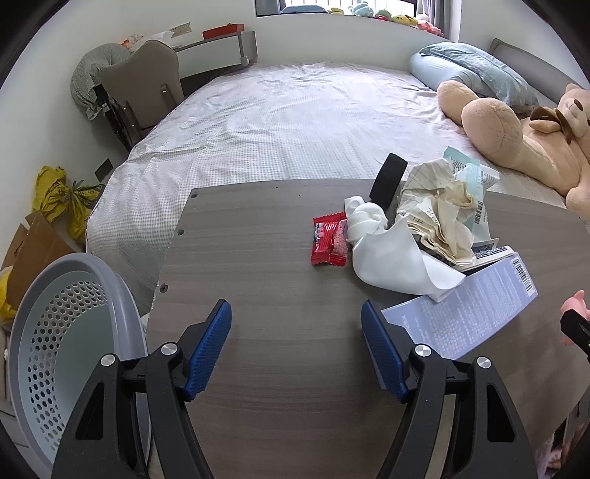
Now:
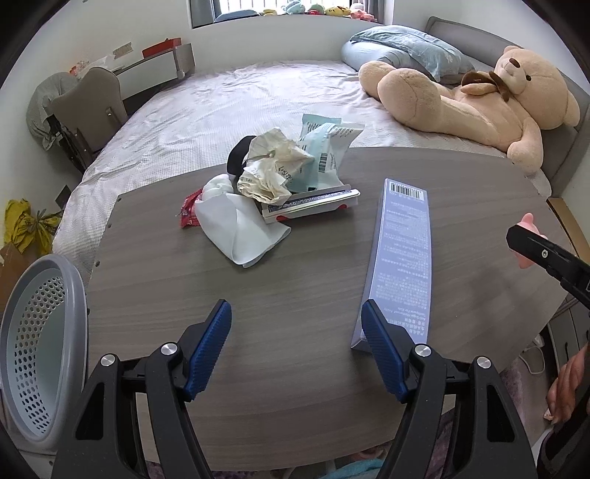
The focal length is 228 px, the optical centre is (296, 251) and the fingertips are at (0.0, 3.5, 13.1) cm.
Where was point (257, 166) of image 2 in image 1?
[431, 206]
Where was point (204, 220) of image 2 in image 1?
[376, 264]
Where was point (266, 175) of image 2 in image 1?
[449, 224]
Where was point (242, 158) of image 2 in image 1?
[397, 186]
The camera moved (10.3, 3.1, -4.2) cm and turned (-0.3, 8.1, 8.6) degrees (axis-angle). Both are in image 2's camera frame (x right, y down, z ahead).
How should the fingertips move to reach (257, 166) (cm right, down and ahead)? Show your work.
Match in image 1: (431, 206)
Lens distortion: too large to triangulate
Depth by eye ≈ 19.3 cm
Right of the camera ≈ -3.5 cm
Down from the camera ≈ -7.7 cm
From the fingertips = (right, down, depth) − fingertips = (-3.5, -7.7, 19.3) − (0.0, 3.5, 13.1) = (-3.5, -11.2, 6.2) cm
Between the fingers? no
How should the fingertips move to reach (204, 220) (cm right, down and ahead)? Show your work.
Match in image 1: (376, 264)
Lens distortion: small
With the camera's turn undone = (376, 264) rotated by (0.3, -8.1, -8.6) degrees = (342, 253)
Disparity in x = 342 − 204 = 138 px
Pixels from centre = 342 − 296 = 46 px
Depth = (focal length × move right − pixels from centre × move ahead) / disparity = (228 × 10.3 − 46 × (-4.2)) / 138 = (2348.4 − (-193.2)) / 138 = 2541.6 / 138 = 18.4 cm
Right of the camera ≈ -7.9 cm
Down from the camera ≈ -2.7 cm
From the fingertips = (right, down, depth) − fingertips = (-7.9, -2.7, 18.4) − (0.0, 3.5, 13.1) = (-7.9, -6.2, 5.3) cm
Between the fingers? no
